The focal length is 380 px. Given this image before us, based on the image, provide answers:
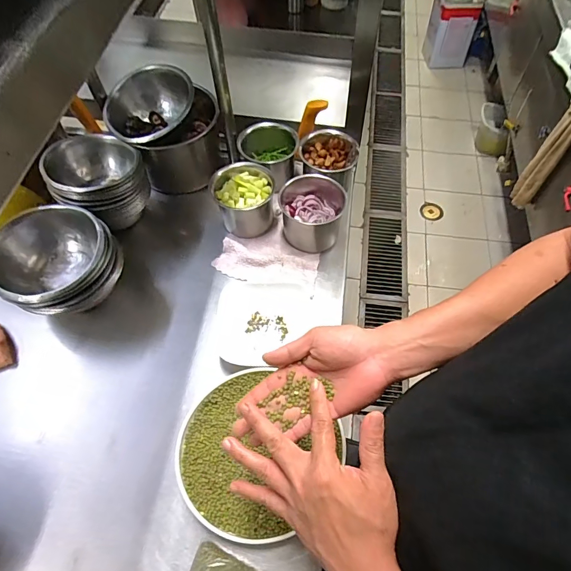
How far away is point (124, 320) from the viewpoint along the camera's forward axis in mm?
674

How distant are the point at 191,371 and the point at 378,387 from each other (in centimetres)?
35.9

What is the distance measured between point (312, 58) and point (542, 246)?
2.911 ft

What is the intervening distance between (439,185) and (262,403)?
6.409 ft

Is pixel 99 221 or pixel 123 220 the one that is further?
pixel 123 220

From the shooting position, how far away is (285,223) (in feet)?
2.487

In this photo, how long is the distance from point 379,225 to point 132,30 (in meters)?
1.238

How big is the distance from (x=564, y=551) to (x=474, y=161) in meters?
2.326

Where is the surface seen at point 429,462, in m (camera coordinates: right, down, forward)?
(0.112, 0.137, 0.273)

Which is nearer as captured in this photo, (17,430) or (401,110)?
(17,430)

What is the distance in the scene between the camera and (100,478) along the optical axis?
53.2 centimetres

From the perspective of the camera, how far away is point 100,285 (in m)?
0.623

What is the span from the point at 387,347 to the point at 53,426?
19.95 inches

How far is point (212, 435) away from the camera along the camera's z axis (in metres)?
0.531

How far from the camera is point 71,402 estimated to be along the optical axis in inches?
23.39

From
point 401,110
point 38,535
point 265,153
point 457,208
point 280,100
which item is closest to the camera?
point 38,535

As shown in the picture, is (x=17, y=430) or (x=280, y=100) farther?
(x=280, y=100)

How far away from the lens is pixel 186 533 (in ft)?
1.609

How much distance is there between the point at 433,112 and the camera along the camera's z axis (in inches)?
92.90

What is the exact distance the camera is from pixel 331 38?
102.4cm

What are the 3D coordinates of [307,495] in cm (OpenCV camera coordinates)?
(2.0, 18.1, 31.1)

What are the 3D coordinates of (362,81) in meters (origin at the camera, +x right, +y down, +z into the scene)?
(0.181, -0.458, 0.908)

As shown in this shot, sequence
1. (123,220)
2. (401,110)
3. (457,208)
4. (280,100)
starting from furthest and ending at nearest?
1. (401,110)
2. (457,208)
3. (280,100)
4. (123,220)
